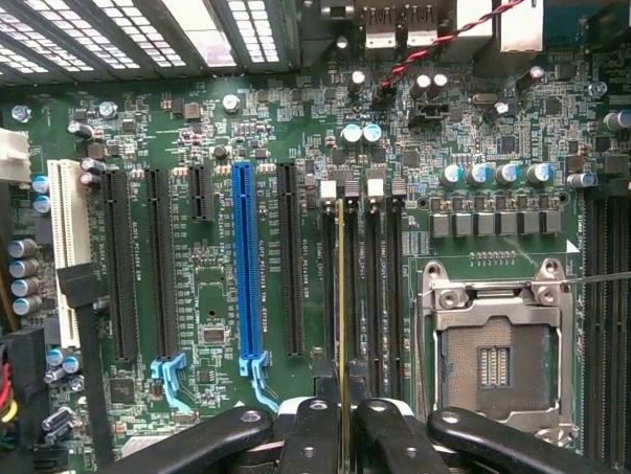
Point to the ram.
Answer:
(342, 305)

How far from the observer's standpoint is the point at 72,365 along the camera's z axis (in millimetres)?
194

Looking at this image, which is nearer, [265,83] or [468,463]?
[468,463]

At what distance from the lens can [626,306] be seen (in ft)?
0.639

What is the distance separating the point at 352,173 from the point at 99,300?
132mm

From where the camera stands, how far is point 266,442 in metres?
0.093

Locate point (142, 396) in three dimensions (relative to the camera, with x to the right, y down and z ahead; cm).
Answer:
(-8.6, 7.9, 20.2)

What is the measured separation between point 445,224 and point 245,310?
100mm

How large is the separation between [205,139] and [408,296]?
0.123m

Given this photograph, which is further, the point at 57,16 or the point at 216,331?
the point at 216,331

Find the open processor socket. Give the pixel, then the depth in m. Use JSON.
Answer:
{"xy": [494, 357], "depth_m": 0.196}

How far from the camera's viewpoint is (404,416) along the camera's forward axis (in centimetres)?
10.8

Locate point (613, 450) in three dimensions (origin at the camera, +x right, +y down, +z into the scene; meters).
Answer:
(0.145, 0.104, 0.196)

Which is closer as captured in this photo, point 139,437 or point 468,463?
point 468,463

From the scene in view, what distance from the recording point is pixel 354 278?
19.5 centimetres

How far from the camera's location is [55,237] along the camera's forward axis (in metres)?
0.184

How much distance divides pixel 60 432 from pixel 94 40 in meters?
0.179

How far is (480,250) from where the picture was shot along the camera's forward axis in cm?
19.7

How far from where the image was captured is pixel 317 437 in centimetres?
8.8
